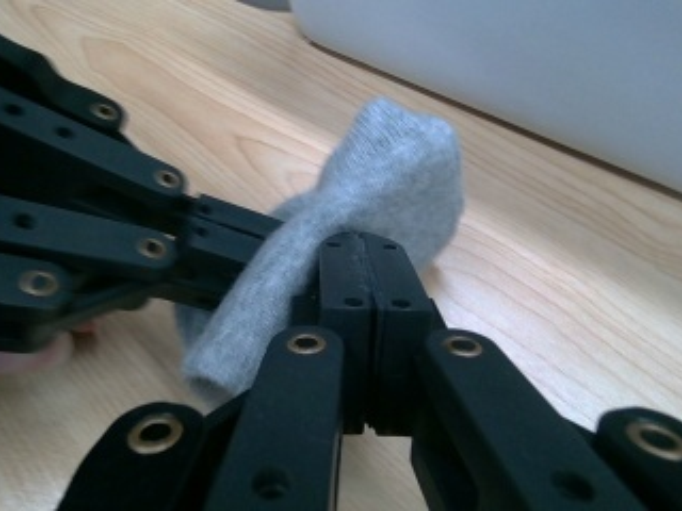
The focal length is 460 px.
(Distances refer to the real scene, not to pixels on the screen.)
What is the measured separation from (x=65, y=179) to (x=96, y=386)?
0.06m

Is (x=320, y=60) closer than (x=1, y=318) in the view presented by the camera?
No

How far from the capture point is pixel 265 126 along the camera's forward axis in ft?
0.63

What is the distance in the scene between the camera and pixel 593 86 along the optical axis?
0.15 metres

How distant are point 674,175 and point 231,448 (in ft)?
0.54

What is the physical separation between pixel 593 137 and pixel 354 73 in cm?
10.1

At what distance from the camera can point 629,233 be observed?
0.15 m

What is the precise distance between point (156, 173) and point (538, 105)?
13.2 centimetres

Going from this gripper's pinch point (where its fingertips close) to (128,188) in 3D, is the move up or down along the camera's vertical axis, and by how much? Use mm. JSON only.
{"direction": "up", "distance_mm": 24}

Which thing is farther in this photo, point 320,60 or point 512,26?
point 320,60

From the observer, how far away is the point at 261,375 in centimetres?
6.1

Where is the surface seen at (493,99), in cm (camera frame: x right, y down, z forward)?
(5.7, -5.9, 17.6)

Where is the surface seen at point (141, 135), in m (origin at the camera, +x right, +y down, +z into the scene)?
(-0.085, -0.051, 0.192)

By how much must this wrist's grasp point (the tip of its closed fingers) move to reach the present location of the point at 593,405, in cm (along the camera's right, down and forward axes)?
(6.2, 3.0, 1.0)

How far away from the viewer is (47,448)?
0.12 metres

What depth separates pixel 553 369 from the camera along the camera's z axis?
12.8 cm

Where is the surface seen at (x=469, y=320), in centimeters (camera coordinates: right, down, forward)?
(3.7, 1.9, 13.7)

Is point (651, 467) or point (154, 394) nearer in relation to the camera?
point (651, 467)

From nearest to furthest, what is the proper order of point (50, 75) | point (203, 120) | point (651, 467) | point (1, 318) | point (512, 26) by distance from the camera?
point (651, 467) < point (1, 318) < point (50, 75) < point (512, 26) < point (203, 120)

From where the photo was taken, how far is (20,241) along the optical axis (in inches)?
3.03

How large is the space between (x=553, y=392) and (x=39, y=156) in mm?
136

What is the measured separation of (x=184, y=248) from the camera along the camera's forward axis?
10.0cm

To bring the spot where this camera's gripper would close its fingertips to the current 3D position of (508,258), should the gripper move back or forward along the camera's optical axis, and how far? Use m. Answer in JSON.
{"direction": "forward", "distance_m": 0.036}

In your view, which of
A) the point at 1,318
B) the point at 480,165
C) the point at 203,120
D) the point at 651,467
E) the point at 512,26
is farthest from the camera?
the point at 203,120

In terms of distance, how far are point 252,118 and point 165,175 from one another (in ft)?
0.32

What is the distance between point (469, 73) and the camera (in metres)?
0.17

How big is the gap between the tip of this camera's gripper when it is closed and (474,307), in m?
0.05
